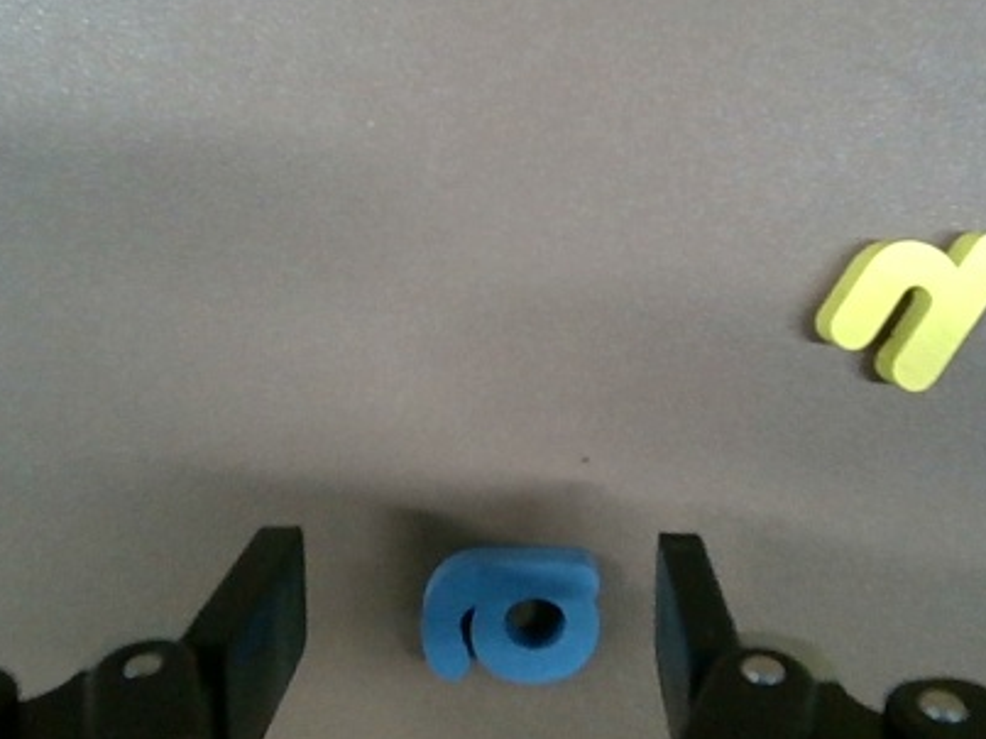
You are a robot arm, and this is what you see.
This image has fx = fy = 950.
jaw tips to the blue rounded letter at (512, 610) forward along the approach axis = 1.7 cm
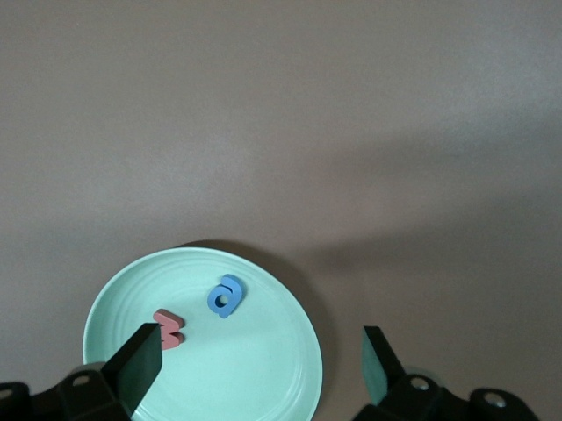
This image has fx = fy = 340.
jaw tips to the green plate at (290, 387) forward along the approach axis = 11.7 cm
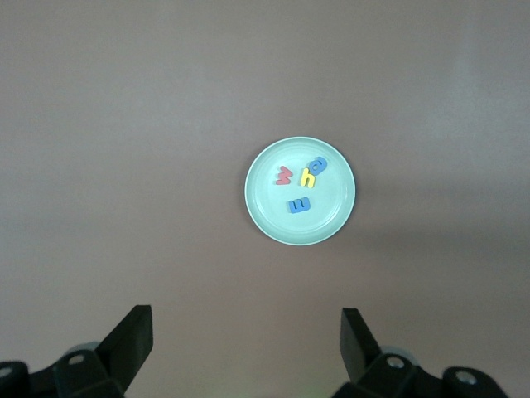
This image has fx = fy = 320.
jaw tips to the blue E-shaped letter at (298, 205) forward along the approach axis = 44.4 cm
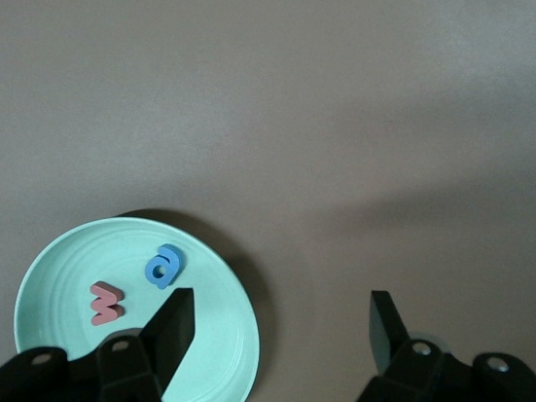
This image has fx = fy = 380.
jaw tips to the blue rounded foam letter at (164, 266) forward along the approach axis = 13.5 cm
